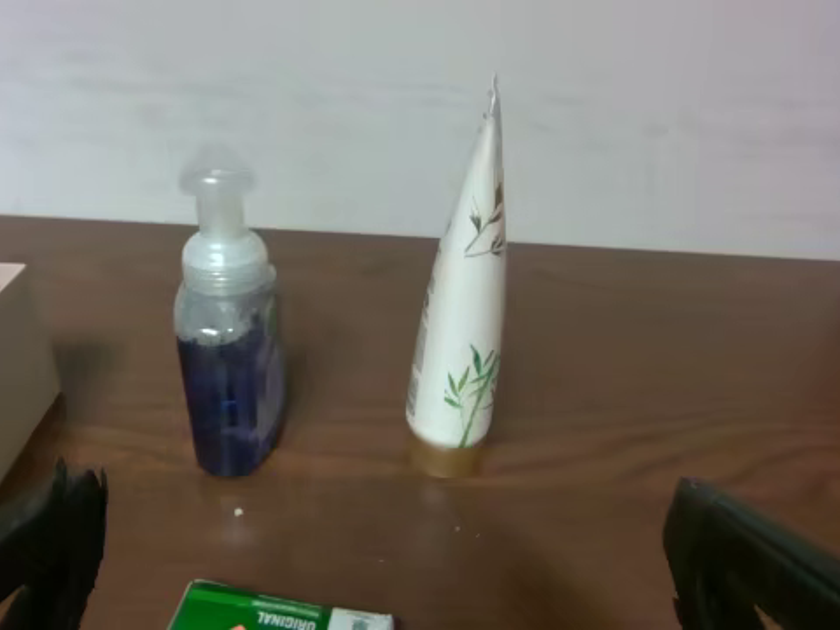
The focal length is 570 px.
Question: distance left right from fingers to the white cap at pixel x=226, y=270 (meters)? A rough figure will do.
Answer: 0.08 meters left

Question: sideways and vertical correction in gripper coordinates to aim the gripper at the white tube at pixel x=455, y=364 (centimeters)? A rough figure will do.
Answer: 3 centimeters right / 7 centimeters down

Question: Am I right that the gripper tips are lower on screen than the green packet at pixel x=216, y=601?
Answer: no

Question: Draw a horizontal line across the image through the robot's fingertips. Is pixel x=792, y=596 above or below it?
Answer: below

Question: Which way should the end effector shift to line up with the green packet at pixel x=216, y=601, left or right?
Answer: left

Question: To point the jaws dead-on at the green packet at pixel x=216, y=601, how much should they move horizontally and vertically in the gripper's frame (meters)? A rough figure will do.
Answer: 0.07 meters left / 0.13 meters down

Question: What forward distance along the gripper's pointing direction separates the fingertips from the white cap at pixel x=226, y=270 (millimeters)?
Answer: 183 millimeters

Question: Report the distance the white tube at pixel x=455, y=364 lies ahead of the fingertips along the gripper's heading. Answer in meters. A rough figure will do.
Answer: 0.17 meters

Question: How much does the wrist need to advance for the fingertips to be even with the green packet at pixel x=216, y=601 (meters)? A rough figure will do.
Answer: 0.09 meters

